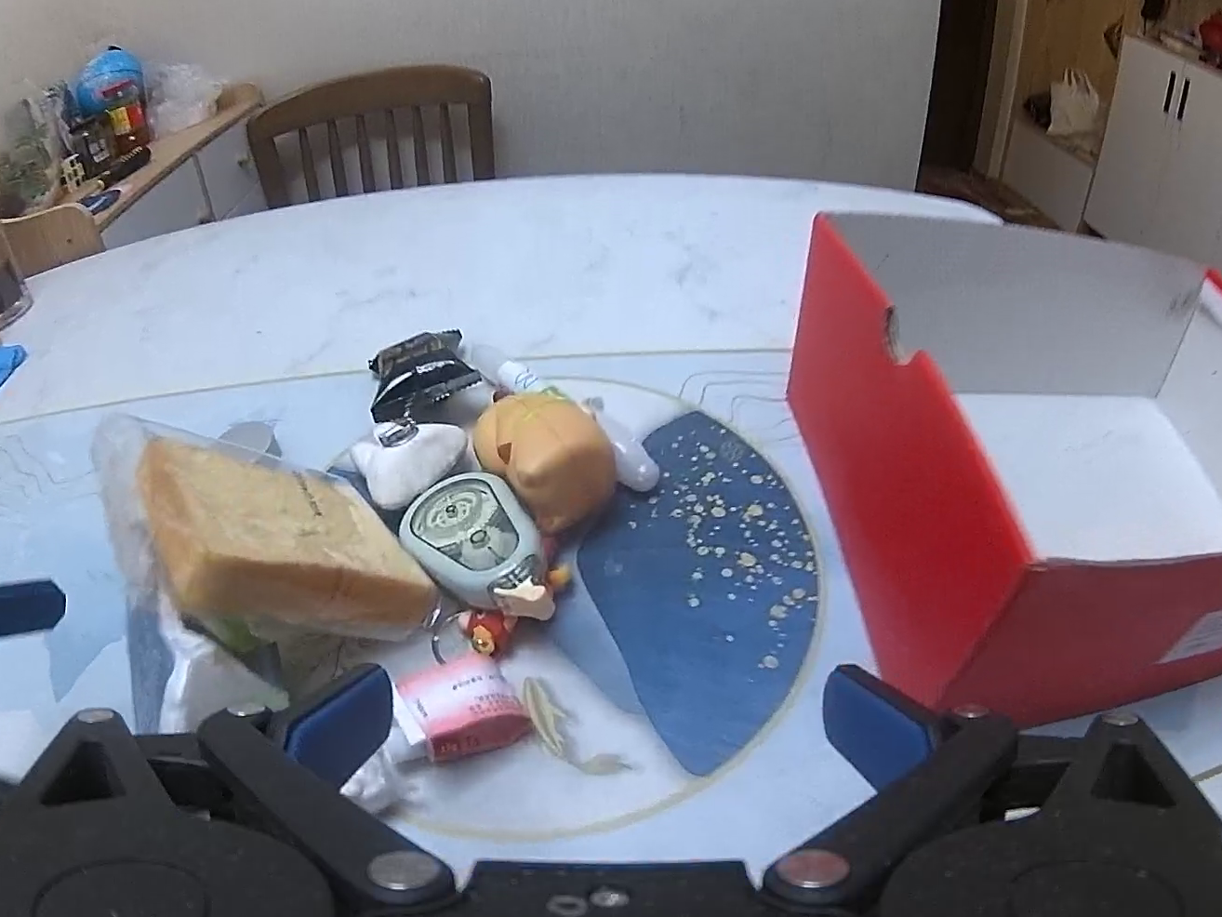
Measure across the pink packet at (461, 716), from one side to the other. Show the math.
True size ≈ 3.4 cm
Edges: (443, 662), (476, 756)
Size in pixels = √((476 − 443)² + (756 − 662)²) = 100 px
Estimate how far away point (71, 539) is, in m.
0.301
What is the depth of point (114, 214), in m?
0.631
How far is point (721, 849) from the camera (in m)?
0.203
